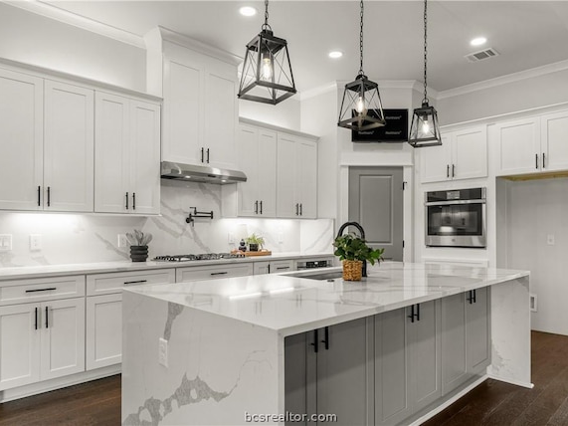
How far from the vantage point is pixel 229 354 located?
1586 mm

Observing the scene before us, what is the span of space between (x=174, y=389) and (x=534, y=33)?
4.38 metres

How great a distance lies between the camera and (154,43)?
4.19m

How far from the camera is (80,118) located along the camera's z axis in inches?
141

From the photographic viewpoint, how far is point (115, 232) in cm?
408

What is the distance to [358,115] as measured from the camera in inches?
97.1

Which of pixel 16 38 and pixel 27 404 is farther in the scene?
pixel 16 38

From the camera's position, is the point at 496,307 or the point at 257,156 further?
the point at 257,156

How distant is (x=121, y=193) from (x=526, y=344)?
138 inches

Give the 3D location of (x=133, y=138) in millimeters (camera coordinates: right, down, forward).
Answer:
(-1338, -661, 3899)

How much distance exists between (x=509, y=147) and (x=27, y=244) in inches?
189

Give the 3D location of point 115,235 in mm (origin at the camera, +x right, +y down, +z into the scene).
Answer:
(-1565, 208, 4079)

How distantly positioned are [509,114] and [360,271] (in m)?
3.20

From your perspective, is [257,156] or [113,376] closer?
[113,376]

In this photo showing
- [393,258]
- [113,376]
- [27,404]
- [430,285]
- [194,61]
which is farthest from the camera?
[393,258]

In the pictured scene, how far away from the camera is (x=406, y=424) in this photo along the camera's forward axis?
2548 mm

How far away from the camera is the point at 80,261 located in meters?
3.85

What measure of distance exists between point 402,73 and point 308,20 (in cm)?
178

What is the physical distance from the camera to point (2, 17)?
3.51 m

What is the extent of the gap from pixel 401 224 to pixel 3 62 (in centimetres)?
440

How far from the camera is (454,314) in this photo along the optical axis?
117 inches

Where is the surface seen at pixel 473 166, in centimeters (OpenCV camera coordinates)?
(219, -54, 501)

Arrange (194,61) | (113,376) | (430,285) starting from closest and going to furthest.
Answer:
(430,285), (113,376), (194,61)
